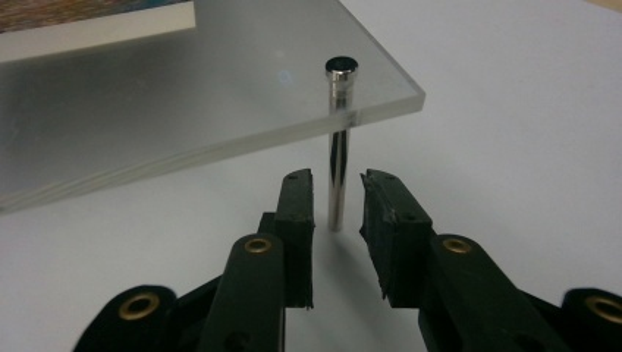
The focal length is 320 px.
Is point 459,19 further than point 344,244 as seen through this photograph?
Yes

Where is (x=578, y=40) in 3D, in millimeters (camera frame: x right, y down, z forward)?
(154, -78, 182)

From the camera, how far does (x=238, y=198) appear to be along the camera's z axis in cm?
13.6

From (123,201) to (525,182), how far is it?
6.84 inches

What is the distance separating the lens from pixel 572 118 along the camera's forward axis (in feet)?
0.51

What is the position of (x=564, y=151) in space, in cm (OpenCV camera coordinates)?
(11.6, -1.1, 14.5)

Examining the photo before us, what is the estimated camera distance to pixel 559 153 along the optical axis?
14.4 cm

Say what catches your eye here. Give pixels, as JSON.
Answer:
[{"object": "pin", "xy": [338, 147]}]

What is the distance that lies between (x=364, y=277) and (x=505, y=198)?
0.07 m

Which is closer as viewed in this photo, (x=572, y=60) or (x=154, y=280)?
(x=154, y=280)

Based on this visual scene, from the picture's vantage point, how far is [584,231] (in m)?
0.13

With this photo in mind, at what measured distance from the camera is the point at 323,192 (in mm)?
124

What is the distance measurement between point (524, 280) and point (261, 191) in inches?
4.21

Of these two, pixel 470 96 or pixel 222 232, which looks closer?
pixel 222 232

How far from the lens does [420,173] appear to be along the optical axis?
140 mm

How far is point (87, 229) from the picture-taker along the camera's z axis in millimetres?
129

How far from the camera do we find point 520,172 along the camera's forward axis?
14.0 centimetres

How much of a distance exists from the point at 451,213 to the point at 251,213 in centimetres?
8.2
